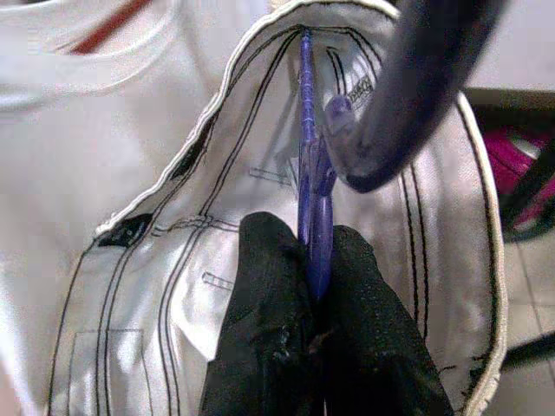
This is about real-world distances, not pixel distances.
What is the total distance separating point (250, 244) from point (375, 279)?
2.7cm

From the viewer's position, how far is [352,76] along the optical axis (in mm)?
130

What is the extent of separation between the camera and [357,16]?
0.362ft

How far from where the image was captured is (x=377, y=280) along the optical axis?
0.069m

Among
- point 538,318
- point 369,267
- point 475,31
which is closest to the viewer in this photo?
point 475,31

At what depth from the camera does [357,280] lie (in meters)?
0.067

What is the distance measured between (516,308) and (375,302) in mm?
894

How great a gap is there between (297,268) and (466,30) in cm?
4.7

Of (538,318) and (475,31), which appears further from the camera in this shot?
(538,318)

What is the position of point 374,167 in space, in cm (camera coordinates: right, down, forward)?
(1.7, -0.7, 6.4)

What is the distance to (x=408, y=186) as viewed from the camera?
11.3 centimetres

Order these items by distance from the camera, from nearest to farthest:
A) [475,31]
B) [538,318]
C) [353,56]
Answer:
[475,31] < [353,56] < [538,318]

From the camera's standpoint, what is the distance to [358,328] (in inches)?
2.36

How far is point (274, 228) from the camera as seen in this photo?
7.8cm

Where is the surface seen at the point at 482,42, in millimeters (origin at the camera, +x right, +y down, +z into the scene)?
(32, -25, 54)

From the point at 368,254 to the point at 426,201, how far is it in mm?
43

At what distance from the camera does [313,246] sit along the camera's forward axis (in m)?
0.072

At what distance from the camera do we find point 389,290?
68 mm

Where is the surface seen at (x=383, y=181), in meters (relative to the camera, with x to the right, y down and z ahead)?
(0.020, -0.004, 0.065)

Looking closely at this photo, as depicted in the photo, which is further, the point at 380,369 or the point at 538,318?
the point at 538,318
